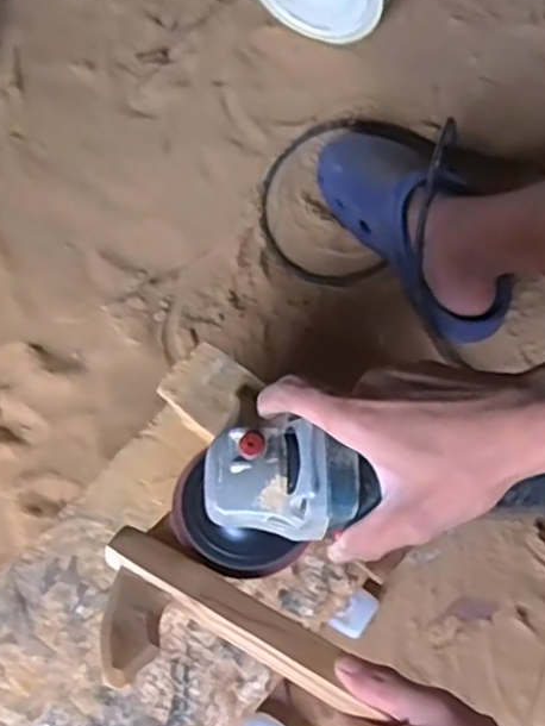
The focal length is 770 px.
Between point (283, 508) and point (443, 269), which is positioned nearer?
point (283, 508)

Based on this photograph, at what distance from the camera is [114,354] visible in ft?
2.68

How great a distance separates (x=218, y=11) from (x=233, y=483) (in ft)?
2.49

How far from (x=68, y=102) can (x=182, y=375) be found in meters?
0.50

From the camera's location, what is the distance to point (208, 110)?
3.091 ft

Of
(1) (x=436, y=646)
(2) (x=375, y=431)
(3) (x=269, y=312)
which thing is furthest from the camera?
(3) (x=269, y=312)

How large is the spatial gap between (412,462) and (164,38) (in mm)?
770

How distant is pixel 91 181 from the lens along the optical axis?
3.006 ft

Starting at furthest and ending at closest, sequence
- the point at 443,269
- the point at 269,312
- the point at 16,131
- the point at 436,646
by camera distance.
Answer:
the point at 16,131
the point at 269,312
the point at 443,269
the point at 436,646

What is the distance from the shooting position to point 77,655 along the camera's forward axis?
1.775 ft

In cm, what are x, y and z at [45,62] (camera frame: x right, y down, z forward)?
(-27.7, -36.3, 98.4)

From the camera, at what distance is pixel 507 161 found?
90.4 centimetres

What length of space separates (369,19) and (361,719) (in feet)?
2.58

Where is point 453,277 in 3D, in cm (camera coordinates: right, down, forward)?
(17.4, -7.9, 75.2)

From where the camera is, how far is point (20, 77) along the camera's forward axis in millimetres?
971

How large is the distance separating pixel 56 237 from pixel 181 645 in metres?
0.52

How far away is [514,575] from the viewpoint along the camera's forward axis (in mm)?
709

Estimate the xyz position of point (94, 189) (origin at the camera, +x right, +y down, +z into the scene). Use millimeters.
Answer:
(-205, -196, 911)

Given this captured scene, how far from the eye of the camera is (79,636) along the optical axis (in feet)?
1.80

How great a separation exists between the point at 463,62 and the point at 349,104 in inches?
5.90

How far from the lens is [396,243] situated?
2.578 ft

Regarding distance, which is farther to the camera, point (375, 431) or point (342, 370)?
point (342, 370)

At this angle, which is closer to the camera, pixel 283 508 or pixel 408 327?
pixel 283 508
